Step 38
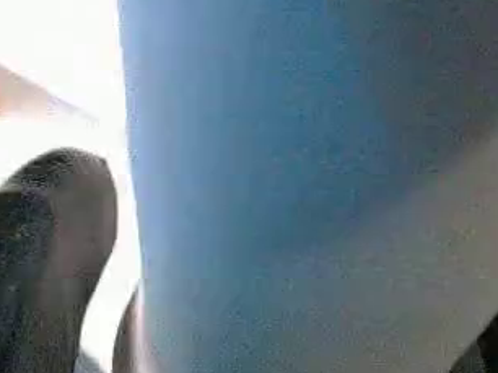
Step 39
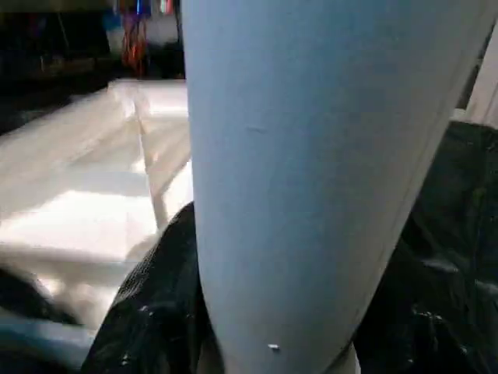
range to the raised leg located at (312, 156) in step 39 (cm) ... 5
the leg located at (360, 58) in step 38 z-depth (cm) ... 5
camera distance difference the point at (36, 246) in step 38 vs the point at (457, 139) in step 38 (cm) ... 2
